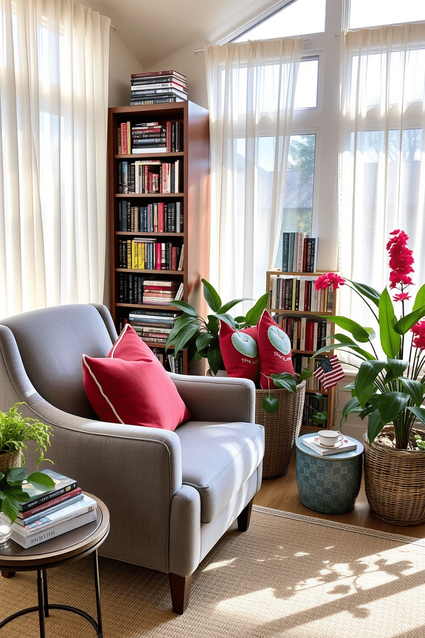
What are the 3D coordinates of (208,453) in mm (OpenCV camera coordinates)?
(-14, 470, 1962)

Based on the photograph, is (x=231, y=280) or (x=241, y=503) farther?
(x=231, y=280)

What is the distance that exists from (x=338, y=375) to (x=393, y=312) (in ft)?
1.35

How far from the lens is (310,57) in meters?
3.36

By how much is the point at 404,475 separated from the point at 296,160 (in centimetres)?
198

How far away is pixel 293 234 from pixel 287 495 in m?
1.42

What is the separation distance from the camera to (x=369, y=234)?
10.7 ft

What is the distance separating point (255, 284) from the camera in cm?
355

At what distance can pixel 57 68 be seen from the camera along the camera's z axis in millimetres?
2910

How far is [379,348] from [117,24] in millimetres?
2510

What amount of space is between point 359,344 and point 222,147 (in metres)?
1.48

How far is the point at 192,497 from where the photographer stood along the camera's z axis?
5.67 ft

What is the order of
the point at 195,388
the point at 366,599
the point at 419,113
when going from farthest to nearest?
the point at 419,113, the point at 195,388, the point at 366,599

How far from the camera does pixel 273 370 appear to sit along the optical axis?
9.07ft

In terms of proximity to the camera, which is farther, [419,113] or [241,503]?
[419,113]

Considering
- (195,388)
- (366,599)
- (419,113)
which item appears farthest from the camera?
(419,113)

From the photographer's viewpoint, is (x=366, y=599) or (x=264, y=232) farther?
(x=264, y=232)

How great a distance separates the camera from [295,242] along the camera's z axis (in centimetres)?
319

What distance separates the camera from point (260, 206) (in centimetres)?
347

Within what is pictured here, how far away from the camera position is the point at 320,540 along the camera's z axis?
2318 mm

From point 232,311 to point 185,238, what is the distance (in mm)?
575

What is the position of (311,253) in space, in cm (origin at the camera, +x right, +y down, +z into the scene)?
(56, -37, 317)

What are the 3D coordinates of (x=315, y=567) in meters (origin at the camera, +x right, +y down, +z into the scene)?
(0.39, 0.94, 2.12)
